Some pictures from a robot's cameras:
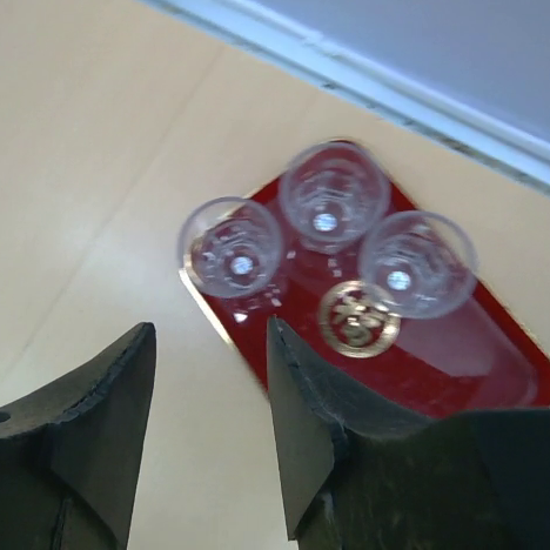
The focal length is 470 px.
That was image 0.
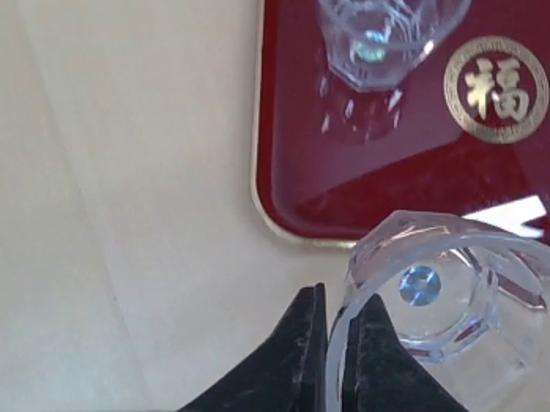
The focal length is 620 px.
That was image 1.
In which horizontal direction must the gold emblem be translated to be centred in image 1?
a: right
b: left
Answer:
b: left
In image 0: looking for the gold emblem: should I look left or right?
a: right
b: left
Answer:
a: right
